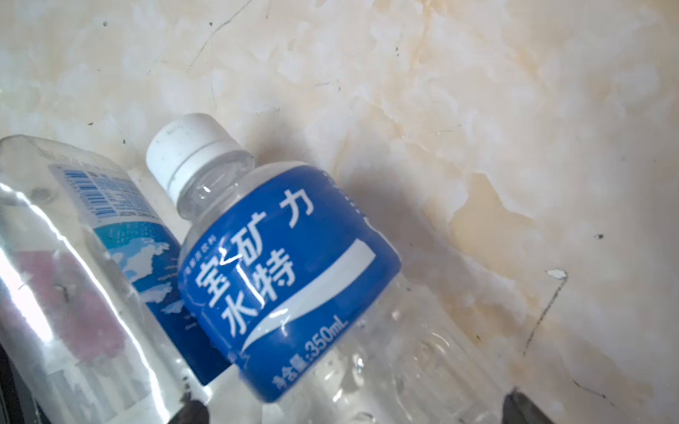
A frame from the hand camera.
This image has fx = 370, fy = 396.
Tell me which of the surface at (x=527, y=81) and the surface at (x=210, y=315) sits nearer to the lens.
the surface at (x=210, y=315)

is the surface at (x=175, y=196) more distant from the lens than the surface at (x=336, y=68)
no

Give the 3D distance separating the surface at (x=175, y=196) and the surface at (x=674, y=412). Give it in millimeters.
195 mm

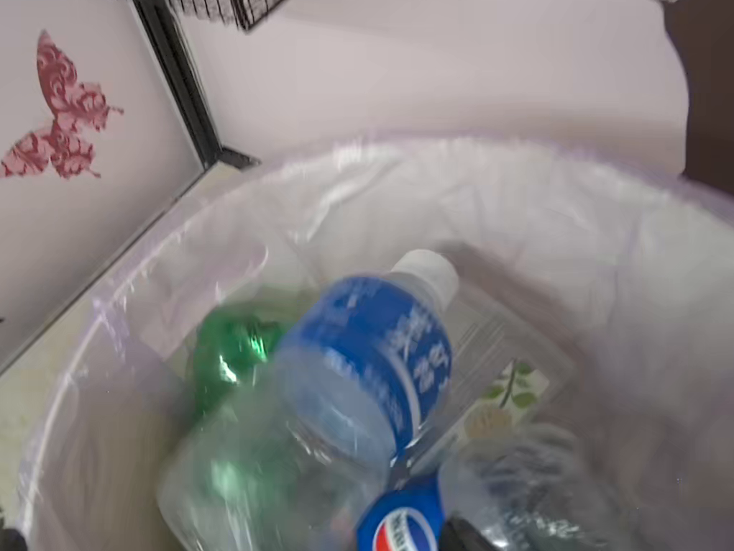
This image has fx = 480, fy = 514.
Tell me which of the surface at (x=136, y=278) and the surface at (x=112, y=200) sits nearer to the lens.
the surface at (x=136, y=278)

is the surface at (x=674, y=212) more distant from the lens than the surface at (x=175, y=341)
no

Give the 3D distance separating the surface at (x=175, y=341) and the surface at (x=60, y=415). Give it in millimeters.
75 mm

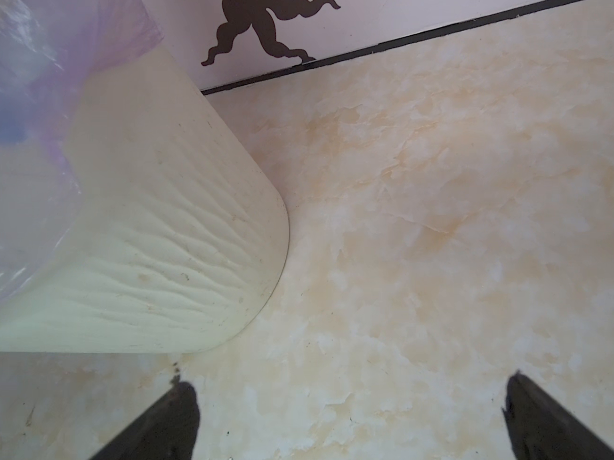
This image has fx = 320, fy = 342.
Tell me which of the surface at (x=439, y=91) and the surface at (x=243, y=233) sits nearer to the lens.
the surface at (x=243, y=233)

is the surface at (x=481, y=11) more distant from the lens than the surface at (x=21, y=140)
yes

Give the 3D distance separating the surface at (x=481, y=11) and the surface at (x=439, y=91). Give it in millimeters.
154 mm

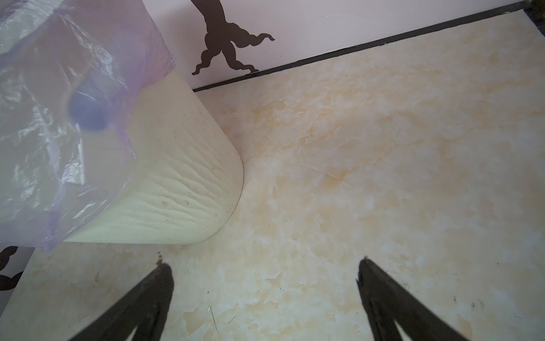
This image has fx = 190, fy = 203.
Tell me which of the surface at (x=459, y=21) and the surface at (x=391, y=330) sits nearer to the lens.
the surface at (x=391, y=330)

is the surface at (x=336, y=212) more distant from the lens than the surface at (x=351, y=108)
no

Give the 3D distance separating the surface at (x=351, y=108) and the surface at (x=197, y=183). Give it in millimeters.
299 mm

